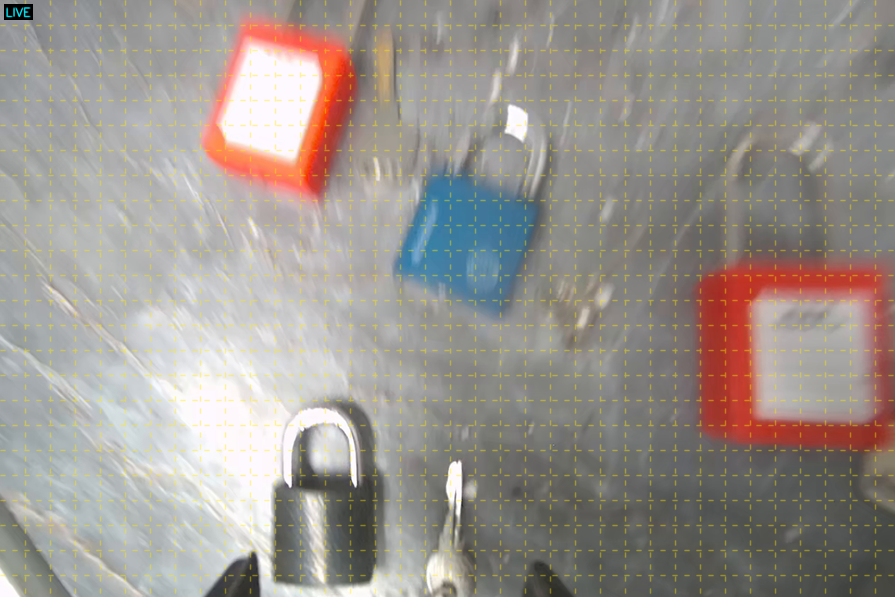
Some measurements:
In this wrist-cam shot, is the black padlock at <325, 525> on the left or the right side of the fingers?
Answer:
left
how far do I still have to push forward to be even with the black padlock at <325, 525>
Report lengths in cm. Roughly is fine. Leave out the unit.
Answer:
4
